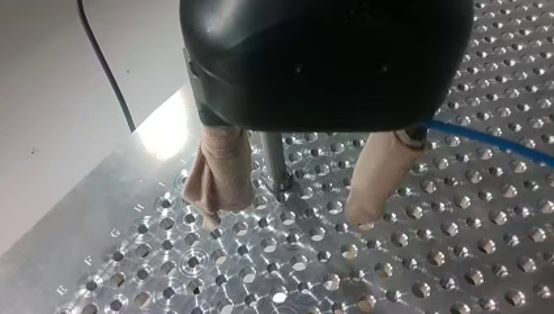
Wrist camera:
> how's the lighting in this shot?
it's fairly bright, with a strong glare spot on the left and shiny reflections off the metal.
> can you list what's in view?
there's a black rounded housing, two beige covered fingers, a metal post, a metal plate full of holes, a blue cable or tube and a dark cable.
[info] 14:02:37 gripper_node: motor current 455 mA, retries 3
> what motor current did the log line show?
455 mA
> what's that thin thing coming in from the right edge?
it's a blue cable or tube.
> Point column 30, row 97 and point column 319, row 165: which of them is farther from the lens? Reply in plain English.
In this photo, of point column 30, row 97 and point column 319, row 165, the more distant one is point column 30, row 97.
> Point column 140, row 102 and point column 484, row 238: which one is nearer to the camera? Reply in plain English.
Between point column 140, row 102 and point column 484, row 238, the lens is nearest to point column 484, row 238.
